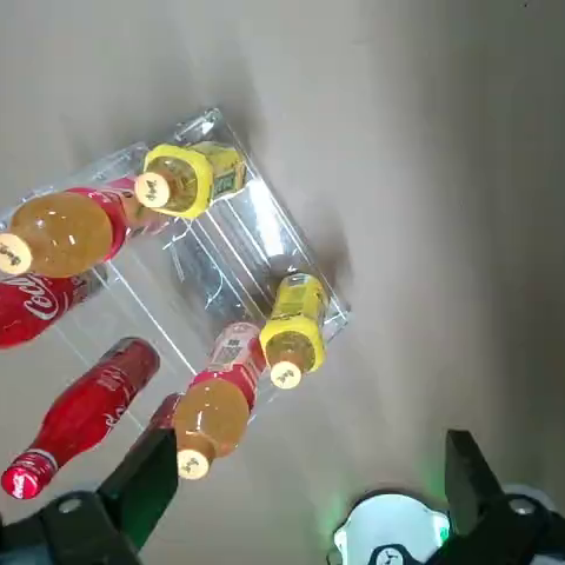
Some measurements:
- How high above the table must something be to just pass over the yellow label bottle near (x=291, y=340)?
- ~22.1 cm
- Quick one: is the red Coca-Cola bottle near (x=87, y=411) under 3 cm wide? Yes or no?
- no
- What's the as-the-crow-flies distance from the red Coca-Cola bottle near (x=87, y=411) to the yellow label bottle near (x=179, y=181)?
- ~20.4 cm
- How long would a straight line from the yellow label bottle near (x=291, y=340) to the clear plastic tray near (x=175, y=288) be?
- ~25.8 cm
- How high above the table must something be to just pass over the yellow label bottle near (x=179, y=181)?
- ~22.2 cm
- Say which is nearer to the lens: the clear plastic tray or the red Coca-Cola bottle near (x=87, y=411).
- the red Coca-Cola bottle
